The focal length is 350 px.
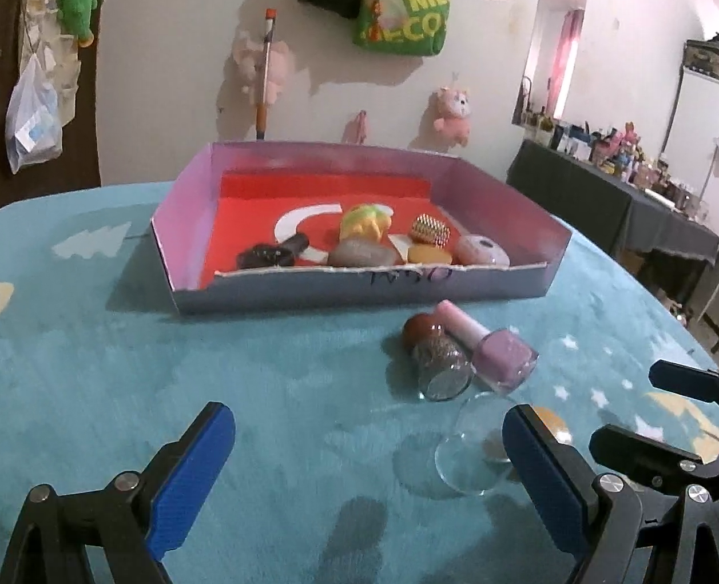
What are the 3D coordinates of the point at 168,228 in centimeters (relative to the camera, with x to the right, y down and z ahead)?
(-12.3, -4.2, 20.2)

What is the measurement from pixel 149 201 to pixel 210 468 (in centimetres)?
38.3

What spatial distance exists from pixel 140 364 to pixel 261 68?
1155mm

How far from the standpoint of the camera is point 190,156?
3.924 ft

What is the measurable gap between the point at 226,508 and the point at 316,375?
9.0cm

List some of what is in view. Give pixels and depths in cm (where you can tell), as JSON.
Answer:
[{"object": "red floor", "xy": [246, 223], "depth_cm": 33.5}, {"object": "clear round lid", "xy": [470, 445]}, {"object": "purple nail polish bottle", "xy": [501, 354], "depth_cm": 20.0}, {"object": "orange disc", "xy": [550, 422]}, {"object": "red cap", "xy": [418, 329], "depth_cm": 20.6}, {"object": "dark cluttered side table", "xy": [627, 202], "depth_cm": 91.4}]

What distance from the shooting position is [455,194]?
0.444m

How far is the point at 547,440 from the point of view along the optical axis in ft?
0.266

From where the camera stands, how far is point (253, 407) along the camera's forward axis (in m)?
0.168

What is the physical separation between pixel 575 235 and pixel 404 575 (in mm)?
535

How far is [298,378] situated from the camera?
0.617ft

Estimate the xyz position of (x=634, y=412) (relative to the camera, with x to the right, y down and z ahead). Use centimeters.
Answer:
(20.1, 8.5, 18.8)

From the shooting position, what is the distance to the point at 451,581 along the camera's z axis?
0.342ft

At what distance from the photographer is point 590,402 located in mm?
195

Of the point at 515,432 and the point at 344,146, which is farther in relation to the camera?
the point at 344,146

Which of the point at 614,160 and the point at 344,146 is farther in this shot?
the point at 614,160

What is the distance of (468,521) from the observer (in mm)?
128

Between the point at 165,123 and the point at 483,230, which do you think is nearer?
the point at 483,230
